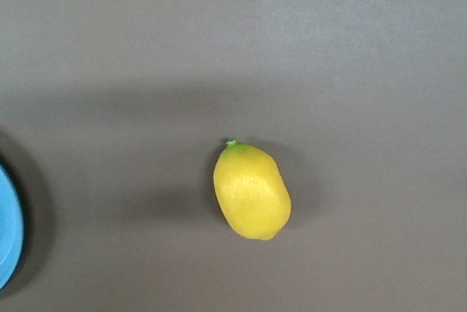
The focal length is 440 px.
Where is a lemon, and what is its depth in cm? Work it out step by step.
Position in the image: (253, 197)
Edge pixels: (230, 141), (270, 238)
Size in pixels = sqrt((270 - 230)^2 + (238 - 141)^2) = 105 px
Real size: about 9.2 cm
Distance from the camera = focal length * real size / size in pixels = 440 * 9.2 / 105 = 38.6 cm
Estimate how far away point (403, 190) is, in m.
0.420
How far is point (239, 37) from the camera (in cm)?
38.8
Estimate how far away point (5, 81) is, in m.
0.397
